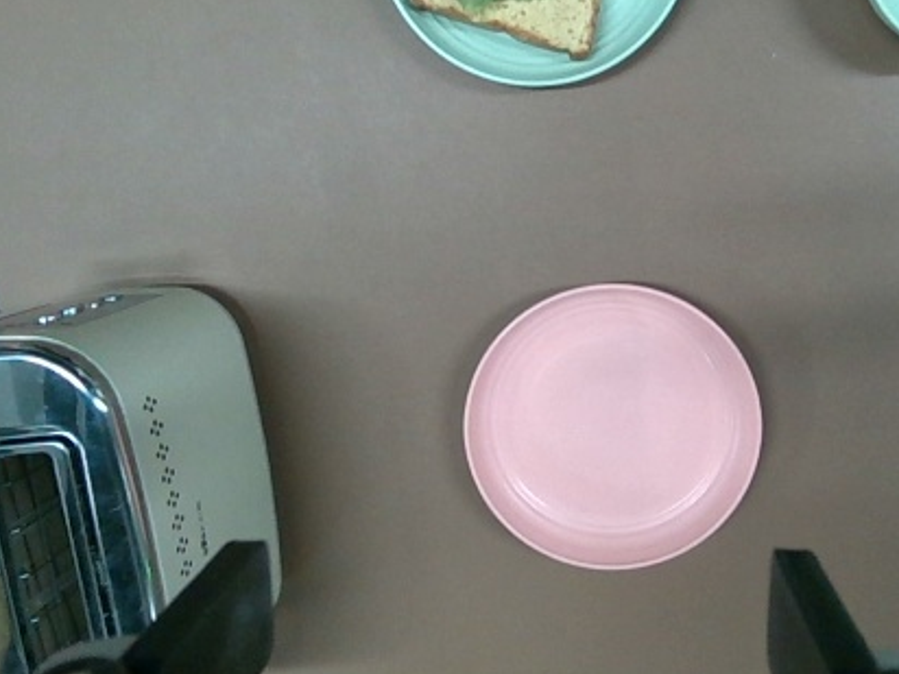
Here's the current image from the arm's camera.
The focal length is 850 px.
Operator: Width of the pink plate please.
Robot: roughly 8.0 in
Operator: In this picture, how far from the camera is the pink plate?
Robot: It's about 23.0 in away.
